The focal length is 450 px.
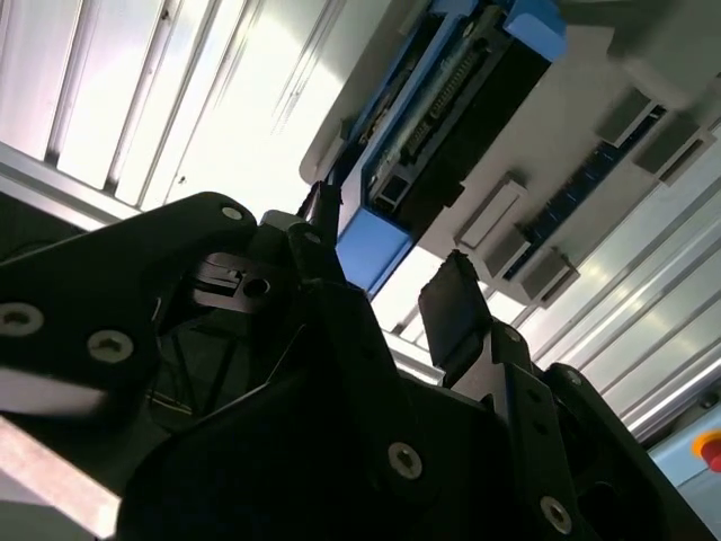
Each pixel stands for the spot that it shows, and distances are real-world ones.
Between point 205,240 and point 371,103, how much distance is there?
0.201 metres

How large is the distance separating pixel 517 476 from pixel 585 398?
46 mm

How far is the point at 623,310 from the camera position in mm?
358

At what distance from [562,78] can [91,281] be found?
27.8 cm

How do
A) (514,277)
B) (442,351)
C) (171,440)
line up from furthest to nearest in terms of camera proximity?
(514,277)
(442,351)
(171,440)

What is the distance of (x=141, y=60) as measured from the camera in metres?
0.266

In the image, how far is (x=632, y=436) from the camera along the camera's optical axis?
100 mm

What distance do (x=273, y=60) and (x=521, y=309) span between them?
258 mm

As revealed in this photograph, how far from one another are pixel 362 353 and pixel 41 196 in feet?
1.058

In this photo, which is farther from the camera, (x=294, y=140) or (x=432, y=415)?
(x=294, y=140)

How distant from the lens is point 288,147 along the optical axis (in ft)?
0.961

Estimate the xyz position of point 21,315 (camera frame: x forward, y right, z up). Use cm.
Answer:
(5.9, -4.5, -0.6)

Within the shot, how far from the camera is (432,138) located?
0.446 ft

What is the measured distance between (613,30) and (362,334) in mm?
137

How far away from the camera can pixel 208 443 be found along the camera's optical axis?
6.2 cm

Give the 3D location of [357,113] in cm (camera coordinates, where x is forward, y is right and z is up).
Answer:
(27.8, 0.0, 9.6)

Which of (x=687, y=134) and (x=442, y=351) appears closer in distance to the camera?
(x=442, y=351)

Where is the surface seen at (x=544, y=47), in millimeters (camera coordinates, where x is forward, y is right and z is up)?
(116, 49, 58)

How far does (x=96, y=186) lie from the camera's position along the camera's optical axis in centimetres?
30.5

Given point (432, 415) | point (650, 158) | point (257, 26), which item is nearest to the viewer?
point (432, 415)

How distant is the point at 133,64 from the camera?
267 millimetres

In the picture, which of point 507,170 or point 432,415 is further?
point 507,170

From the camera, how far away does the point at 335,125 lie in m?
0.283
